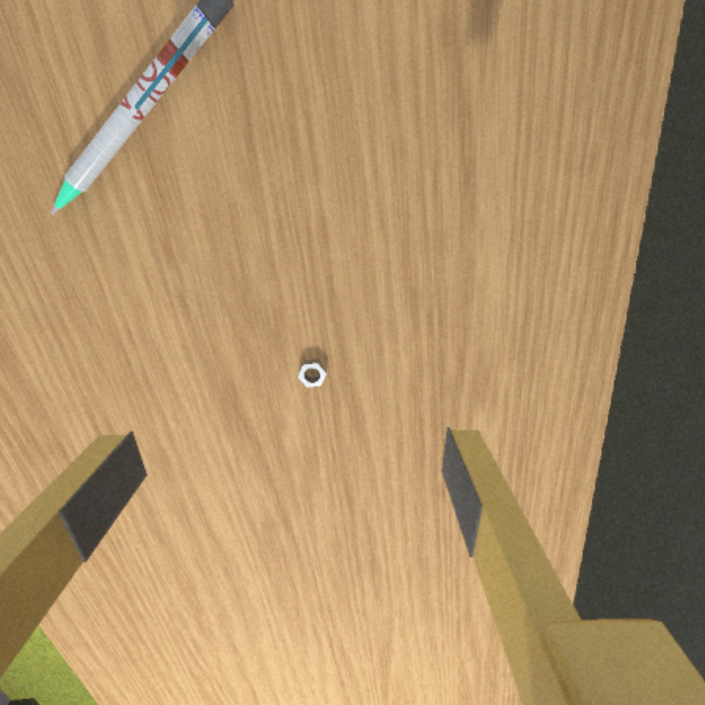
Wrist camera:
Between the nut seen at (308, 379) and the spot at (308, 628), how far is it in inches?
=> 10.6 inches
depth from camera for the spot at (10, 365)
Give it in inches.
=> 9.2 inches
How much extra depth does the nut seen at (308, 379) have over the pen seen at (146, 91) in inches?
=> 2.5 inches
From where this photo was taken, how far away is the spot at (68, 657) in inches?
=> 13.7 inches
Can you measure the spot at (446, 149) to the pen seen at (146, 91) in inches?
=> 5.9 inches
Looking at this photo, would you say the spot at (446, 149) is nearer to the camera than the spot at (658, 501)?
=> Yes
